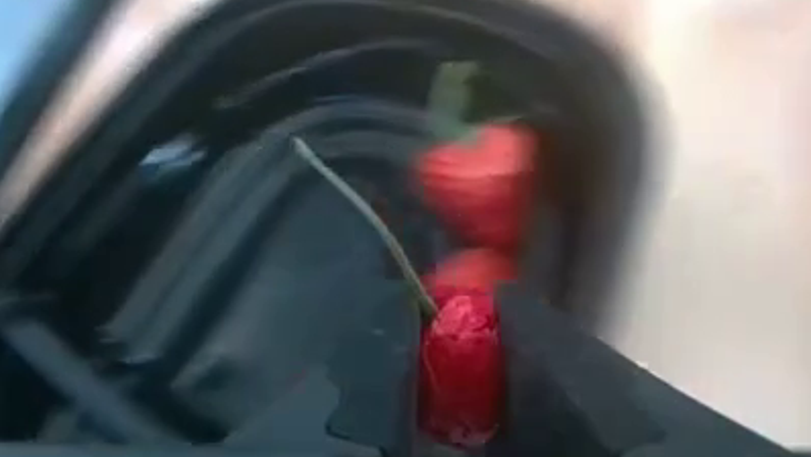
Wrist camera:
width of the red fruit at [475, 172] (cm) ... 3.4
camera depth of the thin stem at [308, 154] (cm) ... 23.1
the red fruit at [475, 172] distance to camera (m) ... 0.190
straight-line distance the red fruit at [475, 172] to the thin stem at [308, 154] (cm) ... 6.8
